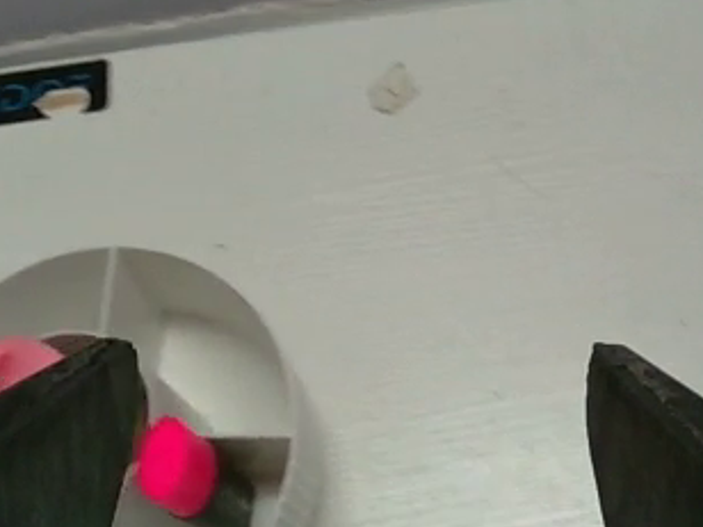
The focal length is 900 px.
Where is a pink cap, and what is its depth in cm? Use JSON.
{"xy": [174, 457], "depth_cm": 27.6}
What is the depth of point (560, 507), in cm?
38.8
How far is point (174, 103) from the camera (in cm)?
48.4
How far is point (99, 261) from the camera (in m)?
0.347
